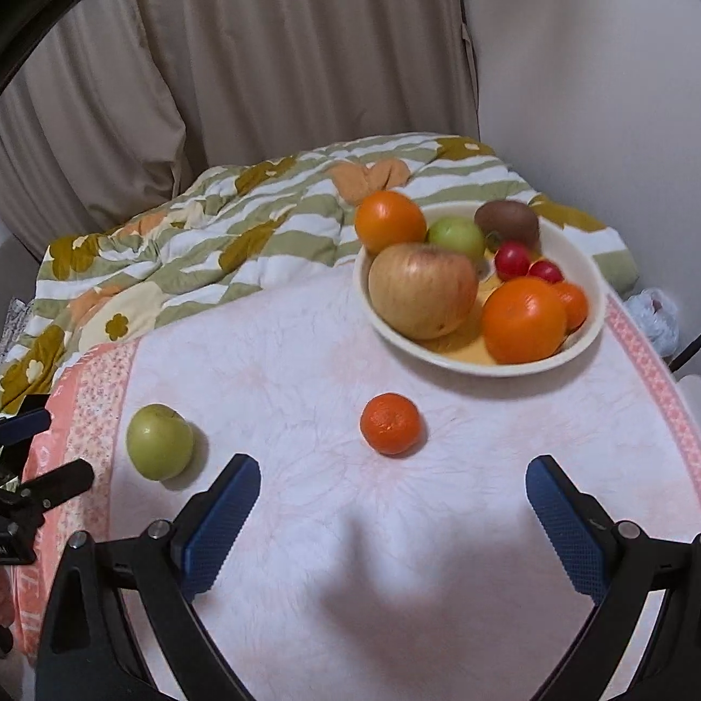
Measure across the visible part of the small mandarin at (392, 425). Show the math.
True size ≈ 3.5 cm
Edges: (371, 447), (414, 404)
Size in the image = √((414 − 371)² + (447 − 404)²) = 61 px
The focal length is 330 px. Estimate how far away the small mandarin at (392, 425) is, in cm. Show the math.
Depth = focal length × true size ÷ size in the image = 330 × 3.5 ÷ 61 = 18.9 cm
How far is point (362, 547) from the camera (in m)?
0.17
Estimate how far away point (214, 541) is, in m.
0.07
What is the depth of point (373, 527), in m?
0.17
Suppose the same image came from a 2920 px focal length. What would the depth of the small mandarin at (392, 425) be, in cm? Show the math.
Depth = focal length × true size ÷ size in the image = 2920 × 3.5 ÷ 61 = 167.5 cm
